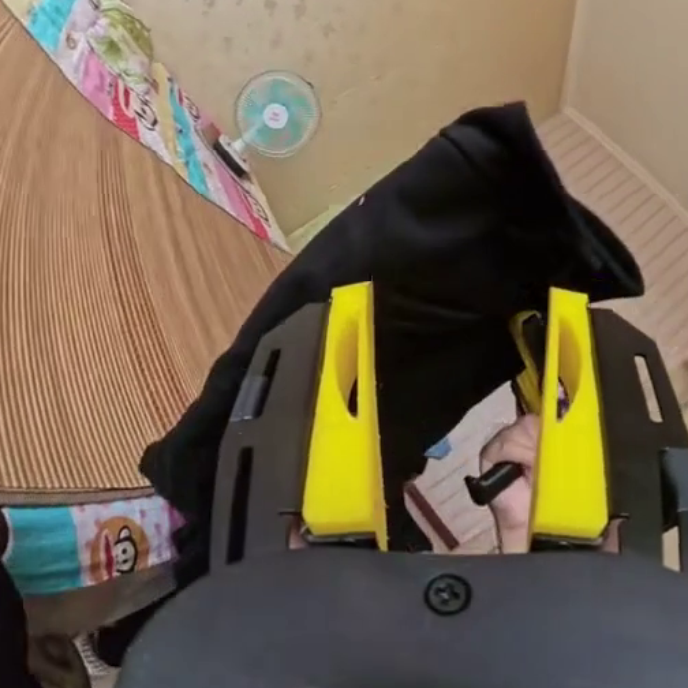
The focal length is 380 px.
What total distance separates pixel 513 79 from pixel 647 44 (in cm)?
91.2

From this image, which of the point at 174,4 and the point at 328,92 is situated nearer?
the point at 174,4

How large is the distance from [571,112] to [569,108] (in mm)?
38

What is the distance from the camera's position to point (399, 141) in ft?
6.83

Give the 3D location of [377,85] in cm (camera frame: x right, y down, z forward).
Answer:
(9.3, -126.6, 164.7)

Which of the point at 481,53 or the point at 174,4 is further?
the point at 481,53

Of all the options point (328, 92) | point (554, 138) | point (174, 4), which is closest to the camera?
point (174, 4)

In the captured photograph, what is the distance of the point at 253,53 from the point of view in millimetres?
1254

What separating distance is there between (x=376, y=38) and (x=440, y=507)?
9.317ft

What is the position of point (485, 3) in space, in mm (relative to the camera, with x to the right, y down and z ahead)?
(580, -1711, 1359)

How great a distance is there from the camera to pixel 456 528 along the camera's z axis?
8.311 feet

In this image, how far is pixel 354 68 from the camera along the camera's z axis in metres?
1.51

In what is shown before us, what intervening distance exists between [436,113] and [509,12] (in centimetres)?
74.6

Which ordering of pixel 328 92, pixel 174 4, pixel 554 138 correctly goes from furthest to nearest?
pixel 554 138 > pixel 328 92 > pixel 174 4

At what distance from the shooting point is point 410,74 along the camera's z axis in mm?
1657

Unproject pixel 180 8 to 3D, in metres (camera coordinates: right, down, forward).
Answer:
(-0.655, -1.060, 0.971)

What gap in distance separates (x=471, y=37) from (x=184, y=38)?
4.726 ft

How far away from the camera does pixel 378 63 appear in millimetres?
1530

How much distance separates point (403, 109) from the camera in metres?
1.87

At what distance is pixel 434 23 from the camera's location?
1411 mm

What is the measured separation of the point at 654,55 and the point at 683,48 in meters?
0.23

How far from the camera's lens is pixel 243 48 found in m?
1.22

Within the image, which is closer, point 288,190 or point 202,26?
point 202,26
